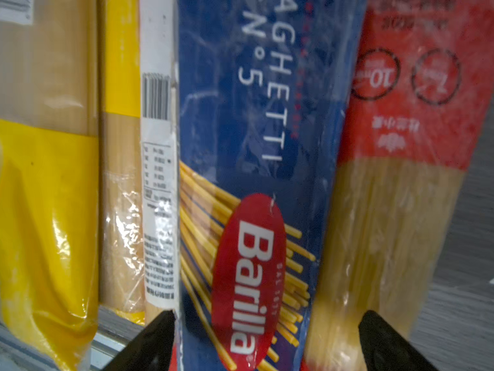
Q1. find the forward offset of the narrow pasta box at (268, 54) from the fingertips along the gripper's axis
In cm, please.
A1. 2.7 centimetres

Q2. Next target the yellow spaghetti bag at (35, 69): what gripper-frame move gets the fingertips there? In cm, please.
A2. 11.8 centimetres to the left / 9.2 centimetres up / 6.7 centimetres forward

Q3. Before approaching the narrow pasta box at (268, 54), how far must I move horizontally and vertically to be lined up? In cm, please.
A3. 0.1 centimetres to the right / 9.5 centimetres up

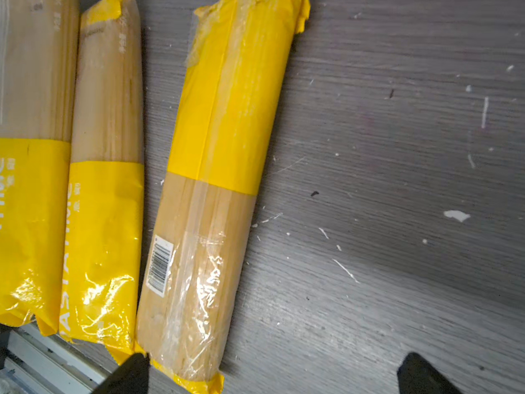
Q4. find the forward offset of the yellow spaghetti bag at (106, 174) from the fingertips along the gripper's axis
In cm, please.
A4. 14.9 centimetres

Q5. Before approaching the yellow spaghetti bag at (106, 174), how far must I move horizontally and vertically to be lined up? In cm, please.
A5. 13.2 centimetres to the left / 0.8 centimetres up

